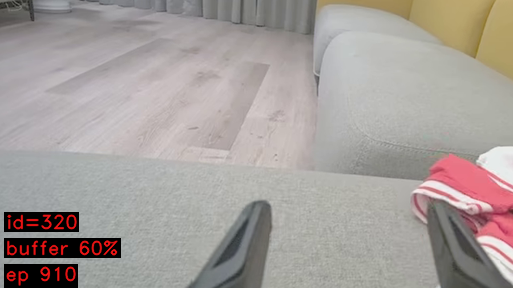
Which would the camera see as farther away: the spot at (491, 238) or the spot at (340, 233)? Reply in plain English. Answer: Comparing the spot at (340, 233) and the spot at (491, 238), the more distant object is the spot at (340, 233).
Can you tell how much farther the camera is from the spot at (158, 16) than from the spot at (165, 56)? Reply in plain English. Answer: The depth of the spot at (158, 16) minus the depth of the spot at (165, 56) comes out to 1.130m.
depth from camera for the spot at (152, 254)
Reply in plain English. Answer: The spot at (152, 254) lies at roughly 0.262m from the camera.
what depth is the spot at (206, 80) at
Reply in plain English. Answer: The spot at (206, 80) sits 1.923m from the camera.
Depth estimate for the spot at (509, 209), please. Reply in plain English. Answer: The estimated depth of the spot at (509, 209) from the camera is 0.261m.
